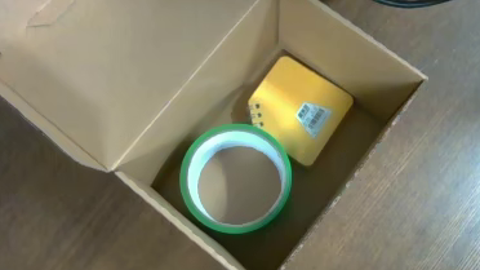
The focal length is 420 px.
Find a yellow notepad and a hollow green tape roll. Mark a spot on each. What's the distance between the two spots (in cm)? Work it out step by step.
Yellow notepad: pixel (298, 105), depth ≈ 38.1 cm
Hollow green tape roll: pixel (232, 135), depth ≈ 33.9 cm
Difference across the image ≈ 6.5 cm
Depth difference = 38.1 − 33.9 = 4.2 cm
Total distance = √(difference across the image² + depth difference²) = √(6.5² + 4.2²) = 7.7 cm
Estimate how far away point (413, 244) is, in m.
0.375
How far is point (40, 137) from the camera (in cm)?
39.6
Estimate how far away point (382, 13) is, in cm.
41.3
